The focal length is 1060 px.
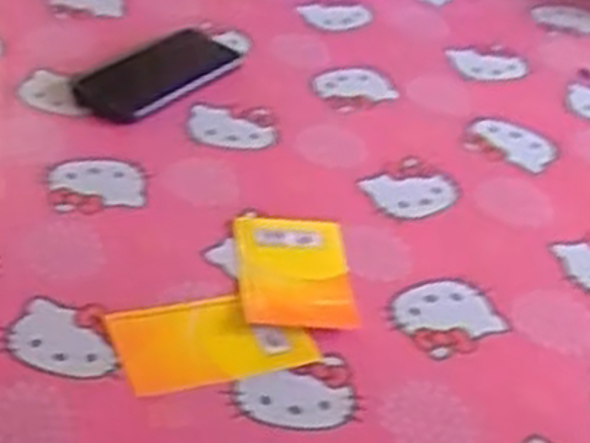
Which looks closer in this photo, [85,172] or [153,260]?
[153,260]

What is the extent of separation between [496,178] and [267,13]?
327mm

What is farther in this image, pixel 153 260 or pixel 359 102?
pixel 359 102

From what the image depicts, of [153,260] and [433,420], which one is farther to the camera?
[153,260]

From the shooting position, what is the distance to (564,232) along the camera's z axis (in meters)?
0.883

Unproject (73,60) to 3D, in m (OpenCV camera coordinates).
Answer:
(-0.217, -0.155, 1.041)

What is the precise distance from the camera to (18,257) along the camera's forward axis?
0.752 m

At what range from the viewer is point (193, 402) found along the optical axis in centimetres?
66.9

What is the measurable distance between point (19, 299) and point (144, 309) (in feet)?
0.285

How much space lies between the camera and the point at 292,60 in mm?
1046

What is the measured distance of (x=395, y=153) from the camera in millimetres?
937

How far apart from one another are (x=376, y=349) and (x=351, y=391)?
50mm

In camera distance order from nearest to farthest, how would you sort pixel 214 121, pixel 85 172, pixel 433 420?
1. pixel 433 420
2. pixel 85 172
3. pixel 214 121

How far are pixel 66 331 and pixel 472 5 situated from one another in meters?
0.673

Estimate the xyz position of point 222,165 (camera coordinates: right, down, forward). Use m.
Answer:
(-0.062, -0.046, 0.897)

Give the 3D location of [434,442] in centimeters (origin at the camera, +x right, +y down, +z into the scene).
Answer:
(8.8, 13.9, 66.5)

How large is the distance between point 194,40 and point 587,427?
53.7cm

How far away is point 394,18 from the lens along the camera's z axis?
1.154 m

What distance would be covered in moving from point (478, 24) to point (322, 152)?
1.054 ft

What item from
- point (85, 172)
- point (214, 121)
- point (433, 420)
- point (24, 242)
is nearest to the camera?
point (433, 420)

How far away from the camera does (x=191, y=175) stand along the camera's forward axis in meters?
0.871

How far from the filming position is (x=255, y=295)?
0.758 m

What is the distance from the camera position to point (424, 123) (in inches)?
38.98
